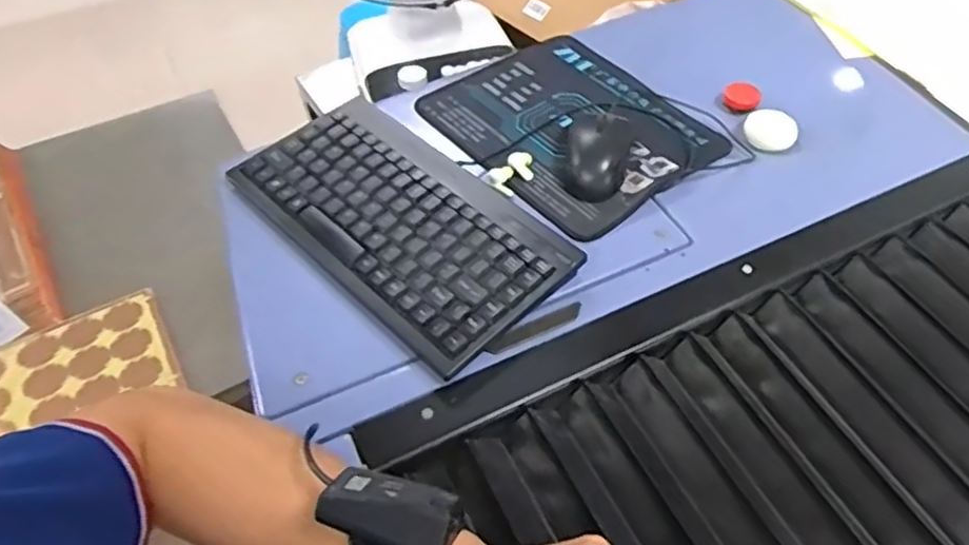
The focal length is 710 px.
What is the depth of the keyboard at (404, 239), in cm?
58.9
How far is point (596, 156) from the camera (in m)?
0.63
